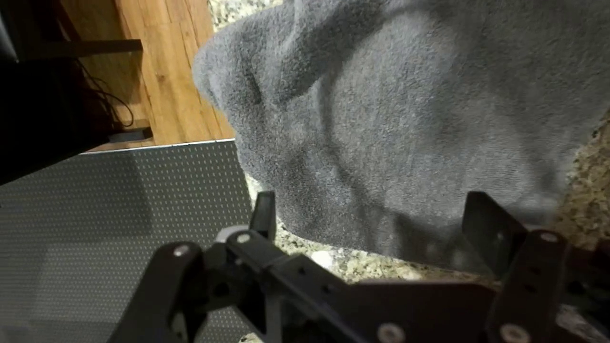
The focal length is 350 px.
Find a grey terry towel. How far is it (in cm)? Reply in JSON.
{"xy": [401, 104], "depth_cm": 30.2}
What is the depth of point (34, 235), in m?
1.663
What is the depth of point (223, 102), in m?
0.317
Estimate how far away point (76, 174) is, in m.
1.490
